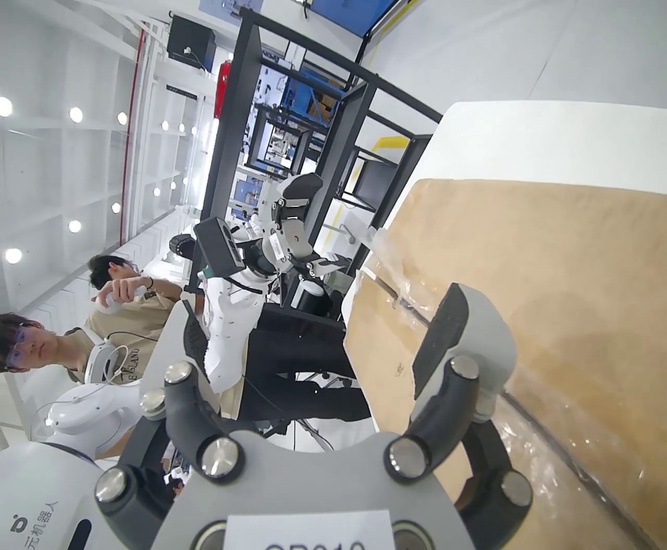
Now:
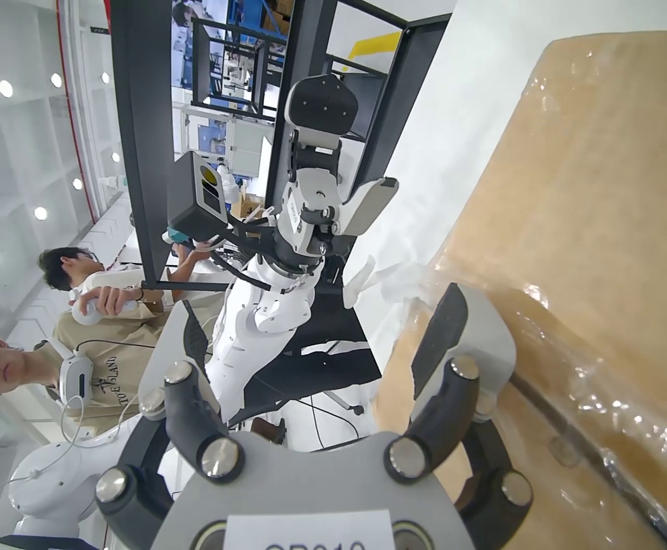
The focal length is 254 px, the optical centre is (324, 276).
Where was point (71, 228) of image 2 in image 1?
[98, 244]
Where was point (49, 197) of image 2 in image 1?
[87, 214]
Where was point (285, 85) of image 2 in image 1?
[322, 162]
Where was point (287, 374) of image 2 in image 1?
[283, 392]
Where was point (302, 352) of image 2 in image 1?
[296, 377]
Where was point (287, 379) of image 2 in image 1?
[283, 397]
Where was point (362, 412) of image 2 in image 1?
hidden
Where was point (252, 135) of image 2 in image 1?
hidden
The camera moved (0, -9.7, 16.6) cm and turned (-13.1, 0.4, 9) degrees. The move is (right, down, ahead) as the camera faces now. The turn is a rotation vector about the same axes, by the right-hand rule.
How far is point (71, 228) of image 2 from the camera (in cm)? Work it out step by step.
Match in image 1: (98, 244)
Lens distortion: too large to triangulate
Estimated depth ≈ 415.1 cm
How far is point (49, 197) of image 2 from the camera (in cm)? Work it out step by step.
Match in image 1: (87, 214)
Lens distortion: too large to triangulate
Estimated depth ≈ 361.1 cm
